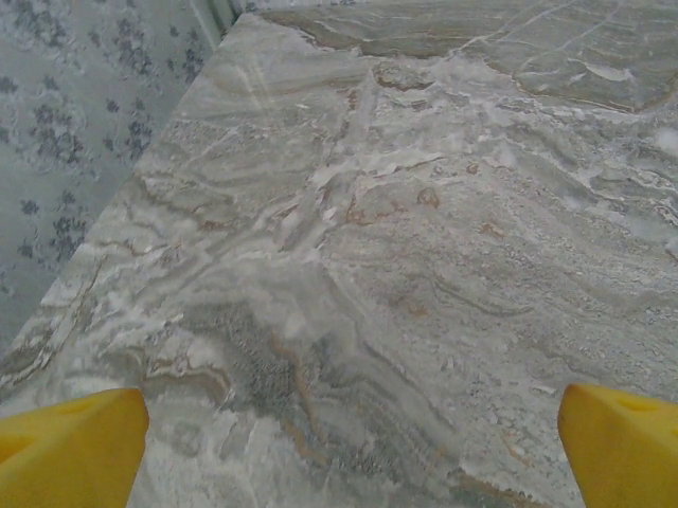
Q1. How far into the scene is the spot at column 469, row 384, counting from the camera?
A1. 18.9 cm

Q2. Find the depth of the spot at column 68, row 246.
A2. 34.5 cm

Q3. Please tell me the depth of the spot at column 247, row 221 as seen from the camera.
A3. 27.1 cm

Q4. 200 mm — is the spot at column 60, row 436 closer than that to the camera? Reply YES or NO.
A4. YES

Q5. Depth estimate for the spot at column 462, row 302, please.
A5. 21.1 cm

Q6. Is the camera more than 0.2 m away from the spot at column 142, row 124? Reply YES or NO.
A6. YES

